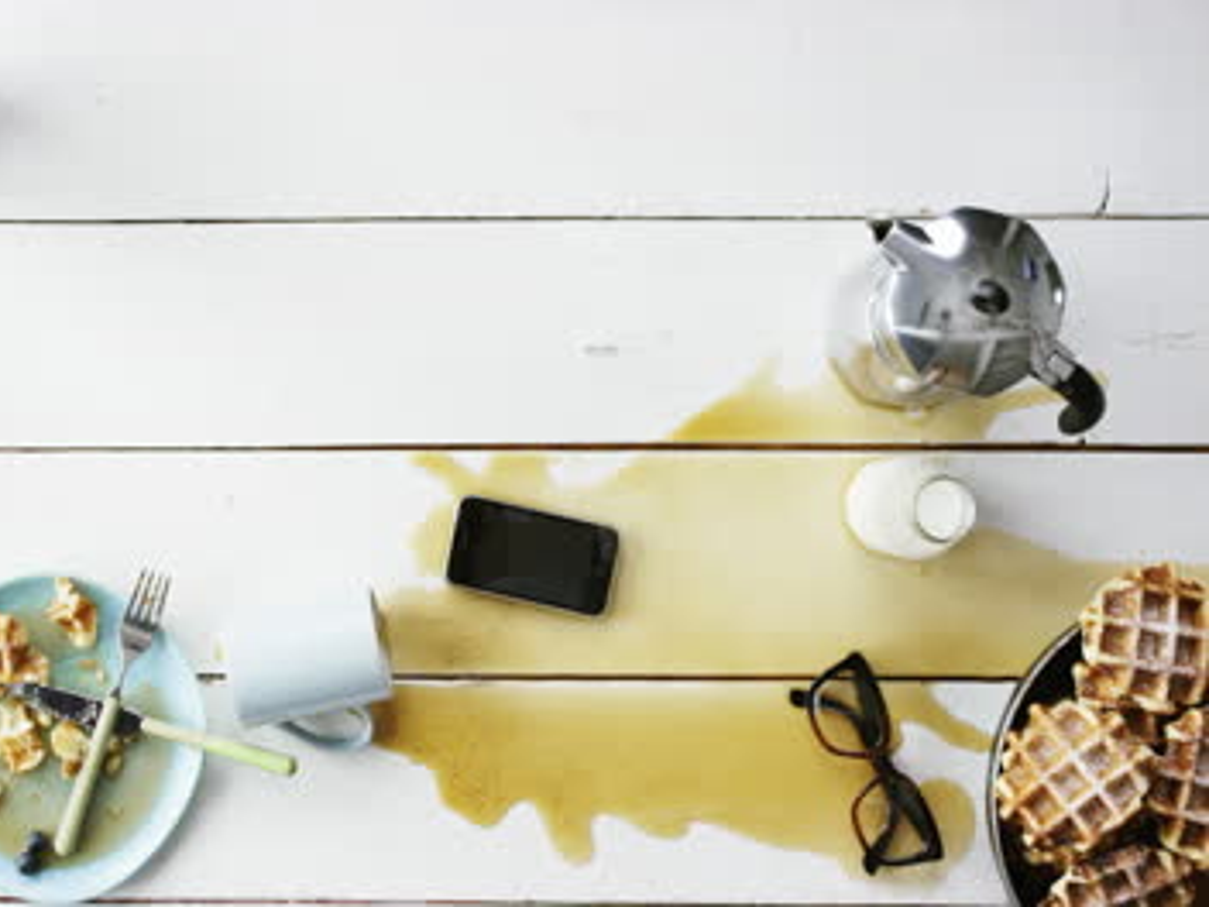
Is the black framed eyeglasses at (870,740) out past 2 meters from the camera?
no
Where along the depth axis is the silver moka pot at (959,317), counting from the camera in meters?
1.30 meters
For the log: distance between the black framed eyeglasses at (870,740) and the metal fork at (111,706) in meters?
0.52 meters
What's the depth of the smartphone at (534,554) in this frame in meters?
1.44 meters
Let me know the depth of the metal fork at (111,706). Give it in meters.
1.42 meters
Estimate, in the real 3D scene, the distance from the silver moka pot at (959,317) to the smartphone at (534,554). Give it in meters.
0.34 meters
